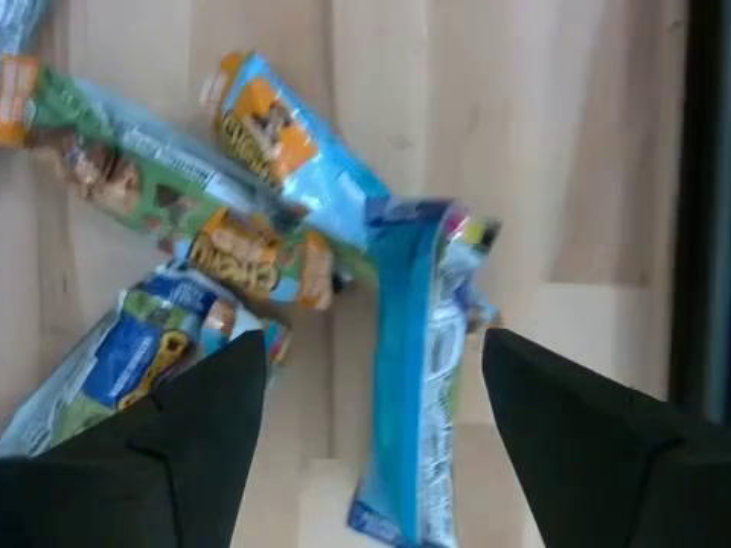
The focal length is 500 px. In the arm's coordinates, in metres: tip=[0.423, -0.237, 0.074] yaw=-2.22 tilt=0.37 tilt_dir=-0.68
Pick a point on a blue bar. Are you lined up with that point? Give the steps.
Blue bar: at (411, 366)
Going straight down, the gripper lands at: (376, 337)
Gap right in the picture ≈ 0.010 m
Gap up in the picture ≈ -0.008 m
Picture right, in the arm's axes = (cos(yaw), sin(yaw)) = (cos(-2.22), sin(-2.22)) = (-0.605, -0.797)
Picture up, in the arm's axes = (-sin(yaw), cos(yaw)) = (0.797, -0.605)
Move = gap right * picture right + gap up * picture up = 0.010 * (-0.605, -0.797) + (-0.008) * (0.797, -0.605) = (-0.012, -0.003) m
Goal = tip + move = (0.423, -0.237) + (-0.012, -0.003) = (0.411, -0.240) m
Length of the move = sqrt((-0.012)^2 + (-0.003)^2) = 0.012 m
Lined up (within 0.02 m)? 0.012 < 0.02, so yes
